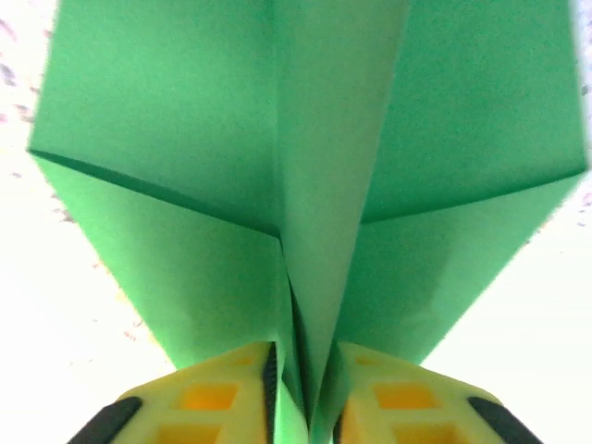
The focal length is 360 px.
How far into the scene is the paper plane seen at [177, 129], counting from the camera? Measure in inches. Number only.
3.2
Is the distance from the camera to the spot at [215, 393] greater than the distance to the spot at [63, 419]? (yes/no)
no
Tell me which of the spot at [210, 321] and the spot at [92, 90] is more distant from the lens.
spot at [210, 321]
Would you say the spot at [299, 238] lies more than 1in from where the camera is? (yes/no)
yes
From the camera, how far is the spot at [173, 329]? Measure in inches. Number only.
3.7
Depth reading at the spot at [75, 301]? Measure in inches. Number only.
3.4
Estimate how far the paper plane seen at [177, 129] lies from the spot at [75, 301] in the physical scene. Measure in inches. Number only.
1.9
